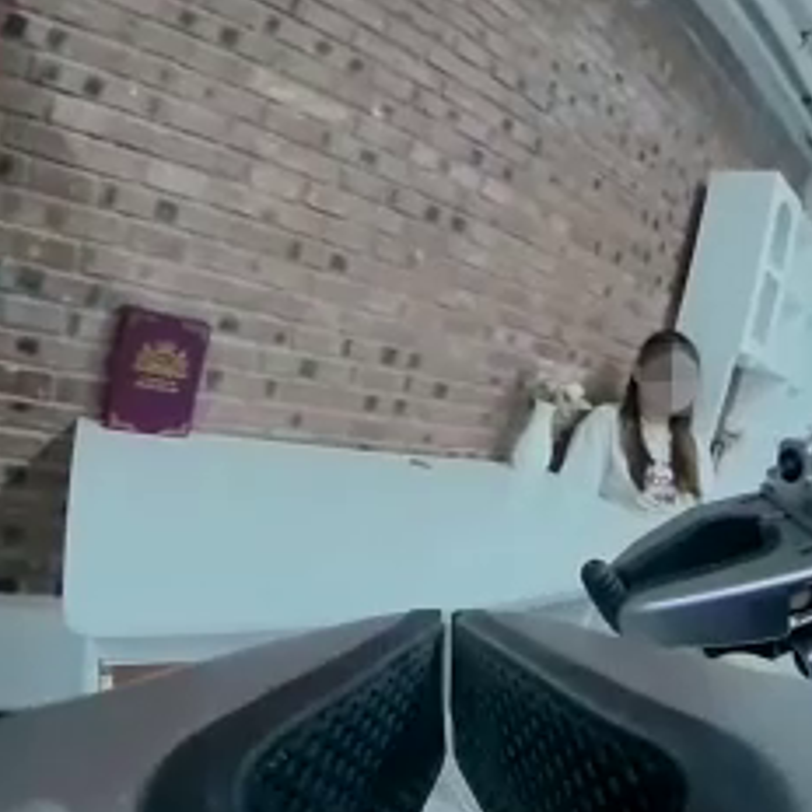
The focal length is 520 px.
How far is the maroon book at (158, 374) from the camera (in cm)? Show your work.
True size ≈ 15.3 cm
Opposite edges: (111, 365), (201, 382)
Apparent size = sqrt((201 - 111)^2 + (382 - 365)^2) = 92 px
Depth = focal length * true size / apparent size = 520 * 15.3 / 92 = 86.5 cm
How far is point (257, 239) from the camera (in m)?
0.921
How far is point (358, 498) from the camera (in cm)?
87.3
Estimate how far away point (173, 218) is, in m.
0.828
